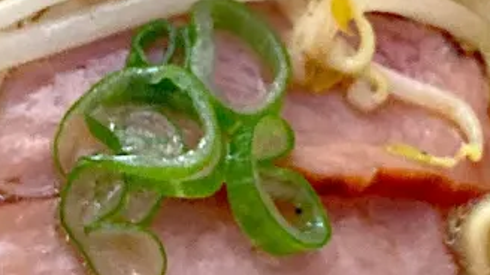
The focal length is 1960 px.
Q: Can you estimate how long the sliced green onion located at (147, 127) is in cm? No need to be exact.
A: 2
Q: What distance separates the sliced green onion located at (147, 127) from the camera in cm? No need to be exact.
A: 22
